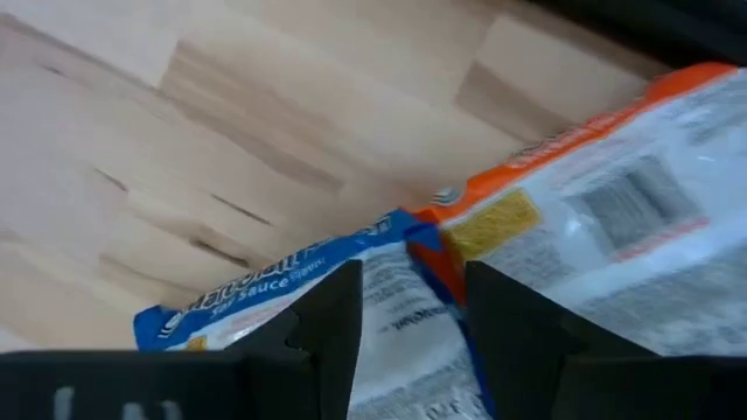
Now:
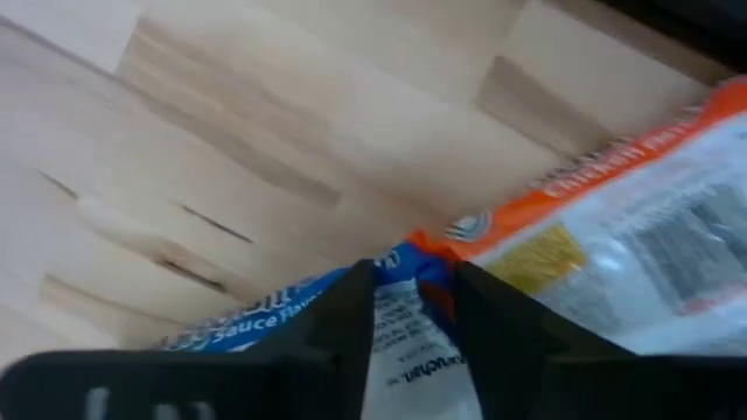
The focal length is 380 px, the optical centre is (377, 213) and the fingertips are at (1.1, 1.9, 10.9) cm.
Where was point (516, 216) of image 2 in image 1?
[485, 185]
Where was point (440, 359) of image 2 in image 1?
[426, 311]
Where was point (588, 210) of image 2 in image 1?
[543, 178]
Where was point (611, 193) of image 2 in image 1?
[562, 164]
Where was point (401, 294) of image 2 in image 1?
[391, 254]
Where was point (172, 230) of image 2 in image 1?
[205, 216]
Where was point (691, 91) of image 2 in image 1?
[635, 85]
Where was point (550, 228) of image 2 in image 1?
[512, 193]
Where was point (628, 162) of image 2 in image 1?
[578, 140]
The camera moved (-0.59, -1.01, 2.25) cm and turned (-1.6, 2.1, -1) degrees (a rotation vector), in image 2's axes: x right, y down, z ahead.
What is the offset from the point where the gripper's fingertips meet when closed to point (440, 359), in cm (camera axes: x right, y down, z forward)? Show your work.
Match in image 1: (426, 311)
Lens distortion: small
Without the rotation = (426, 311) rotated by (1.6, -2.1, 1) degrees = (410, 300)
Disparity in y = 300 − 359 = -59 px
Pixels from centre = 300 − 213 = 87 px
Depth = (focal length × move down − pixels from centre × move ahead) / disparity = (380 × (-1.01) − 87 × 2.25) / (-59) = (-383.8 − 195.75) / (-59) = -579.55 / (-59) = 9.8 cm
Right of the camera = (x − centre x) × depth / focal length = (440 − 377) × 9.8 / 380 = 1.6 cm
Down from the camera = (y − centre y) × depth / focal length = (359 − 213) × 9.8 / 380 = 3.8 cm
Offset = (right, down, depth) − fingertips = (1.6, 3.8, 9.8) − (1.1, 1.9, 10.9) = (0.5, 1.9, -1.1) cm
Between the fingers? maybe
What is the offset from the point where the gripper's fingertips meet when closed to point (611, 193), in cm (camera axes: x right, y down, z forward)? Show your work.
Match in image 1: (562, 164)
Lens distortion: small
Without the rotation = (562, 164) rotated by (1.6, -2.1, 1) degrees = (547, 157)
Disparity in x = 547 − 611 = -64 px
Pixels from centre = 547 − 377 = 170 px
Depth = (focal length × move right − pixels from centre × move ahead) / disparity = (380 × (-0.59) − 170 × 2.25) / (-64) = (-224.2 − 382.5) / (-64) = -606.7 / (-64) = 9.5 cm
Right of the camera = (x − centre x) × depth / focal length = (611 − 377) × 9.5 / 380 = 5.8 cm
Down from the camera = (y − centre y) × depth / focal length = (193 − 213) × 9.5 / 380 = -0.5 cm
Offset = (right, down, depth) − fingertips = (5.8, -0.5, 9.5) − (1.1, 1.9, 10.9) = (4.7, -2.4, -1.4) cm
Between the fingers? no
